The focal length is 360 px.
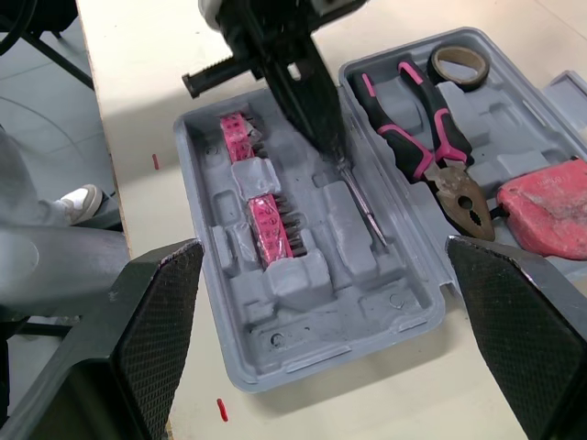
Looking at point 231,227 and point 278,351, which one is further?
point 231,227

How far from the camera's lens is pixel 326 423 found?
18.2 centimetres

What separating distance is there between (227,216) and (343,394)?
12.7 cm

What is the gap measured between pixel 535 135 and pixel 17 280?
17.02 inches

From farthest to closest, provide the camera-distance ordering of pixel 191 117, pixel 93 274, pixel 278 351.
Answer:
1. pixel 93 274
2. pixel 191 117
3. pixel 278 351

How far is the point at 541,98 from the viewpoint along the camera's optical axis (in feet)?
0.790

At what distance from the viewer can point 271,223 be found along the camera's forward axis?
0.220m

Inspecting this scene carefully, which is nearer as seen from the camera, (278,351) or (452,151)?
(278,351)

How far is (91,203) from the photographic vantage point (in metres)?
1.095

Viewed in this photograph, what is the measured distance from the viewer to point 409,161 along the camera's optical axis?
23.3cm

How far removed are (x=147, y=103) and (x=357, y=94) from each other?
181mm

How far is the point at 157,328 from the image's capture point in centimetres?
7.0

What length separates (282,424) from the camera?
18.4cm

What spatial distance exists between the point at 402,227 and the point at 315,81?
0.099 metres

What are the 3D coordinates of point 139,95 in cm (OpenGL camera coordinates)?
(-13.8, 11.2, -31.7)

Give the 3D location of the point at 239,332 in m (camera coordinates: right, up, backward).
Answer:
(-0.030, -0.061, -0.198)

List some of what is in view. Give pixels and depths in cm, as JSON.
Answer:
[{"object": "tool case", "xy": [303, 339], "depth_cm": 19.3}]

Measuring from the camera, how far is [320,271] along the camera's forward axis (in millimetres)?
203
